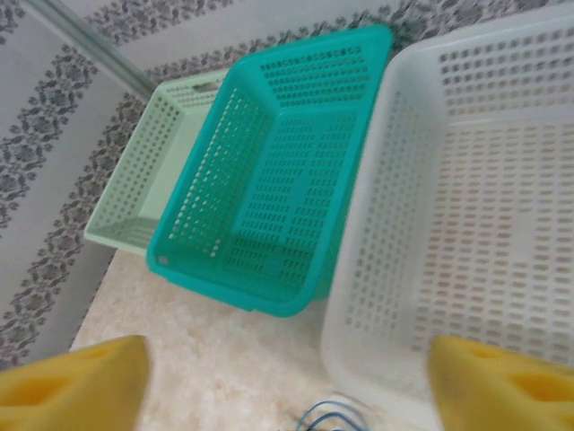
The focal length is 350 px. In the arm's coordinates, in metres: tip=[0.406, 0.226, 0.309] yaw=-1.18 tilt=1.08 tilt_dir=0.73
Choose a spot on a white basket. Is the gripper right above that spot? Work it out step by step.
White basket: at (457, 247)
Spot straight below the gripper: (461, 400)
Gap right in the image ≈ 0.029 m
Gap up in the image ≈ 0.139 m
Image right, in the arm's axes = (cos(yaw), sin(yaw)) = (cos(-1.18), sin(-1.18)) = (0.381, -0.925)
Image up, in the arm's axes = (-sin(yaw), cos(yaw)) = (0.925, 0.381)
Move = gap right × image right + gap up × image up = 0.029 × (0.381, -0.925) + 0.139 × (0.925, 0.381) = (0.140, 0.026) m
Goal = tip + move = (0.406, 0.226) + (0.140, 0.026) = (0.546, 0.252) m
Length of the move = √(0.140² + 0.026²) = 0.142 m
Lined up (within 0.02 m)? 0.142 ≥ 0.02, so no
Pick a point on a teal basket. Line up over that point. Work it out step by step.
Teal basket: at (249, 229)
Spot straight below the gripper: (461, 400)
Gap right in the image ≈ -0.239 m
Gap up in the image ≈ 0.236 m
Image right, in the arm's axes = (cos(yaw), sin(yaw)) = (cos(-1.18), sin(-1.18)) = (0.381, -0.925)
Image up, in the arm's axes = (-sin(yaw), cos(yaw)) = (0.925, 0.381)
Move = gap right × image right + gap up × image up = -0.239 × (0.381, -0.925) + 0.236 × (0.925, 0.381) = (0.127, 0.311) m
Goal = tip + move = (0.406, 0.226) + (0.127, 0.311) = (0.533, 0.537) m
Length of the move = √(0.127² + 0.311²) = 0.336 m
Lined up before the move (within 0.02 m)? 0.336 ≥ 0.02, so no
